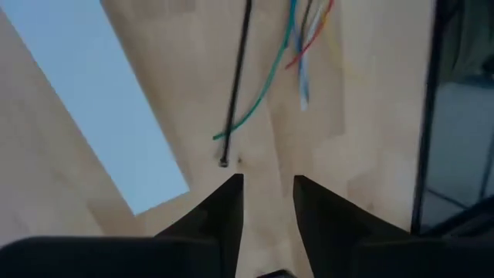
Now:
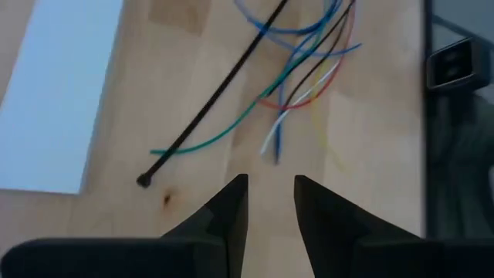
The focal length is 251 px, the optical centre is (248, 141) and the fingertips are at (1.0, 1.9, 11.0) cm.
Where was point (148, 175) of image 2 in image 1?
[224, 158]
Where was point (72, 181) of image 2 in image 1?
[177, 184]
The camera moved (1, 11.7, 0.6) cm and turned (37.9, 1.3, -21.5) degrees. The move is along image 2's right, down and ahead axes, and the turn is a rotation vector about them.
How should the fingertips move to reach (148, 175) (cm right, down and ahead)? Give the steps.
In image 1: (224, 158)
Lens distortion: small
Corrected for the turn = (224, 158) rotated by (-37.9, -1.3, 21.5) degrees = (165, 343)
Shift in y = 343 - 175 = 168 px
Pixels from centre = 343 - 141 = 202 px
Depth = (focal length * move down - pixels from centre * move ahead) / shift = (251 * 11.7 - 202 * 0.6) / 168 = (2936.7 - 121.2) / 168 = 2815.5 / 168 = 16.8 cm
Right of the camera = (x - centre x) * depth / focal length = (148 - 248) * 16.8 / 251 = -6.7 cm
Down from the camera = (y - centre y) * depth / focal length = (175 - 141) * 16.8 / 251 = 2.3 cm
From the fingertips = (right, down, depth) - fingertips = (-6.7, 2.3, 16.8) - (1.0, 1.9, 11.0) = (-7.7, 0.4, 5.8) cm
Would the fingertips close on that exact spot? no
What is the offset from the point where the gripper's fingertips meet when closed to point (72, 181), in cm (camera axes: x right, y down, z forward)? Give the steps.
In image 1: (177, 184)
Lens distortion: small
Corrected for the turn = (177, 184) rotated by (-37.9, -1.3, 21.5) degrees = (87, 359)
Shift in y = 359 - 181 = 178 px
Pixels from centre = 359 - 141 = 218 px
Depth = (focal length * move down - pixels from centre * move ahead) / shift = (251 * 11.7 - 218 * 0.6) / 178 = (2936.7 - 130.8) / 178 = 2805.9 / 178 = 15.8 cm
Right of the camera = (x - centre x) * depth / focal length = (72 - 248) * 15.8 / 251 = -11.1 cm
Down from the camera = (y - centre y) * depth / focal length = (181 - 141) * 15.8 / 251 = 2.5 cm
From the fingertips = (right, down, depth) - fingertips = (-11.1, 2.5, 15.8) - (1.0, 1.9, 11.0) = (-12.1, 0.6, 4.8) cm
Would the fingertips close on that exact spot? no
